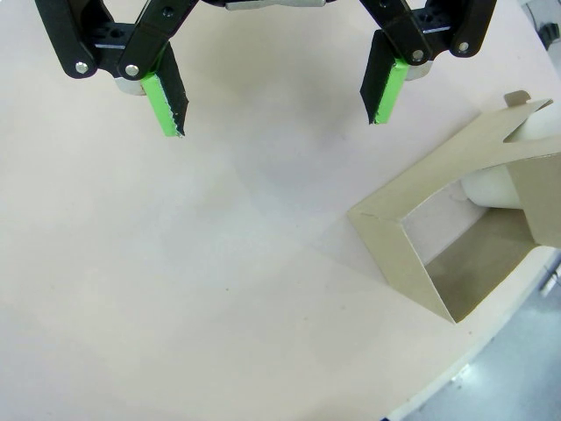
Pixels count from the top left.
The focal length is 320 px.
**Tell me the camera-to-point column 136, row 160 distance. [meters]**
0.227 meters

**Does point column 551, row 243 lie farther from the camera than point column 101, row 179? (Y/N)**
N

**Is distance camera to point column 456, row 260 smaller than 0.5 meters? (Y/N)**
Y

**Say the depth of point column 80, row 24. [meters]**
0.069 meters

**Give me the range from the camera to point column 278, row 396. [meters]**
0.256 meters

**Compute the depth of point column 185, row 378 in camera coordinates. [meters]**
0.244 meters

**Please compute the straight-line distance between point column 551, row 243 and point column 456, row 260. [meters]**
0.088 meters

